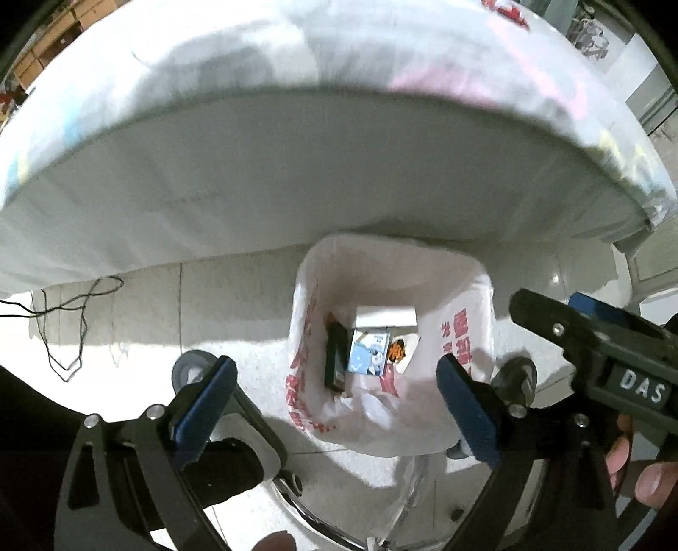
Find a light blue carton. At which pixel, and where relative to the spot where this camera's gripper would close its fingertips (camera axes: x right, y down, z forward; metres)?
(369, 352), offset (0.055, 0.079, 0.296)

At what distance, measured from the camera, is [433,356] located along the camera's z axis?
379mm

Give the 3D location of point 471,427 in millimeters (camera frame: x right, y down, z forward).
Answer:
(47, 49, 71)

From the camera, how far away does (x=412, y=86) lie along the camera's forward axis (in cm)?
8.5

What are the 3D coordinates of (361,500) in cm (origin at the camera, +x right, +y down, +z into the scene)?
(5.1, 44.1, 39.5)

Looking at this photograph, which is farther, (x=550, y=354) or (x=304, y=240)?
(x=550, y=354)

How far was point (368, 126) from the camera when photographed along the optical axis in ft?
0.367

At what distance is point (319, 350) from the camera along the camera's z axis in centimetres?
37.1

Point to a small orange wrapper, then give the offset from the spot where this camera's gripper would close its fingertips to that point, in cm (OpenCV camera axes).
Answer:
[397,350], offset (10.9, 8.1, 31.3)

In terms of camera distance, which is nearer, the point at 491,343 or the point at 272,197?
the point at 272,197

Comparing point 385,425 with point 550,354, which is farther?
point 550,354

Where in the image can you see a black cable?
[83, 326]

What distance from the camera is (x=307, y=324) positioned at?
28.4 cm

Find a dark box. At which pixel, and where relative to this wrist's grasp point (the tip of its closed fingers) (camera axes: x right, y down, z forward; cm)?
(336, 358), offset (0.0, 8.2, 27.2)

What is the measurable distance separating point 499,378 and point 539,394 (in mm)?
185

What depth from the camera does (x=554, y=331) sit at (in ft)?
0.274

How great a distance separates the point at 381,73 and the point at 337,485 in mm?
582

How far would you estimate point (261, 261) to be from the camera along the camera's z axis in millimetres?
490

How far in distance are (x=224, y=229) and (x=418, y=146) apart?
0.560 ft

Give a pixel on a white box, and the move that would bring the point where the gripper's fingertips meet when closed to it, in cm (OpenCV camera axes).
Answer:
(386, 316), offset (7.7, 1.4, 26.6)

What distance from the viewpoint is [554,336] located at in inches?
3.31

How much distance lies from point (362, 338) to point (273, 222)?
0.273 m

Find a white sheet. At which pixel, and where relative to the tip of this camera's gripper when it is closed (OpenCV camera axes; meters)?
(297, 170), offset (-0.024, -0.104, 0.015)
